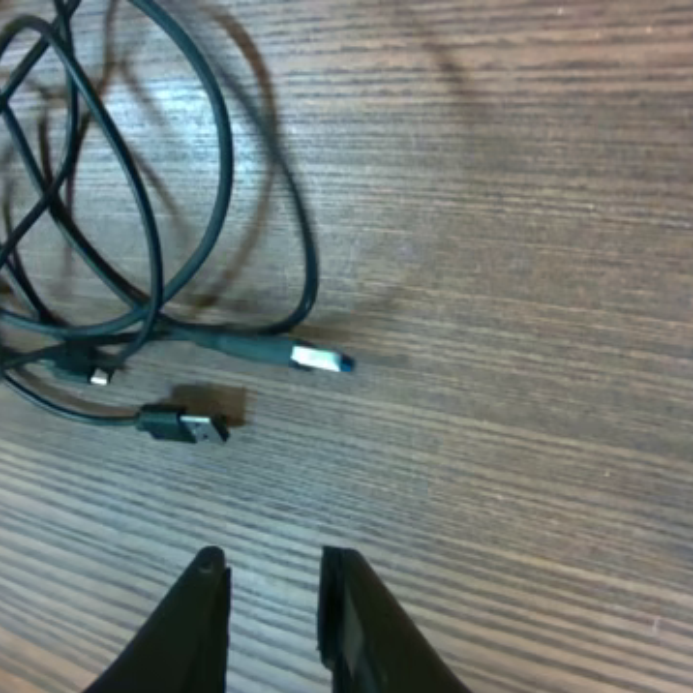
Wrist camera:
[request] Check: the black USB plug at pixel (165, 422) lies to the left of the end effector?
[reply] Yes
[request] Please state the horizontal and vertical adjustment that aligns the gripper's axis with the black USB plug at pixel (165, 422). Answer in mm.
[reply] Move the gripper 39 millimeters to the left and 38 millimeters down.
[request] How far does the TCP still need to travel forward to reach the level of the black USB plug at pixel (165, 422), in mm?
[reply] 107 millimeters or so.
